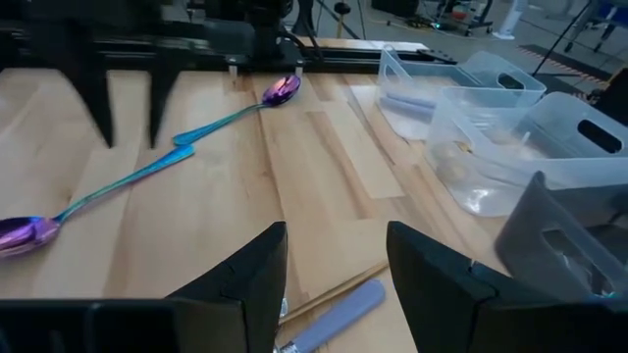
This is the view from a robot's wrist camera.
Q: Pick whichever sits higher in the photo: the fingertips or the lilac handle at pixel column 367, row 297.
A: the fingertips
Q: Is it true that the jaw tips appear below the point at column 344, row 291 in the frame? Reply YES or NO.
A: NO
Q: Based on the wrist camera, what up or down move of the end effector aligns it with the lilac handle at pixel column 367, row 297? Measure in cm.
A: down by 11.5
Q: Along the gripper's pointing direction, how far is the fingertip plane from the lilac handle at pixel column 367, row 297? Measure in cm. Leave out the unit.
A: 9.9
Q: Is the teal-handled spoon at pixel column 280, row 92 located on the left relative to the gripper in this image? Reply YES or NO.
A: YES
